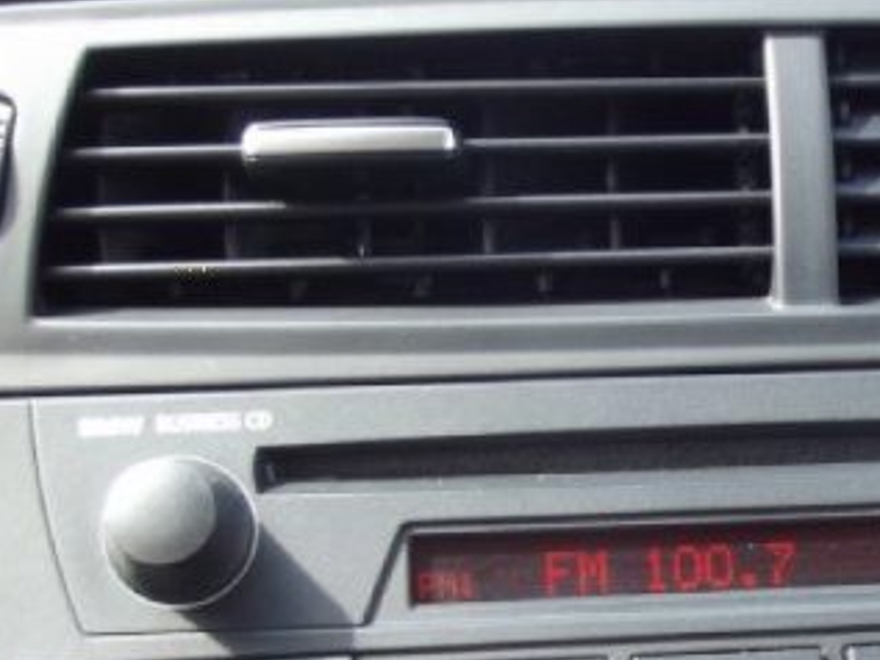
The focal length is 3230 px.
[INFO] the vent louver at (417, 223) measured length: 10.7cm
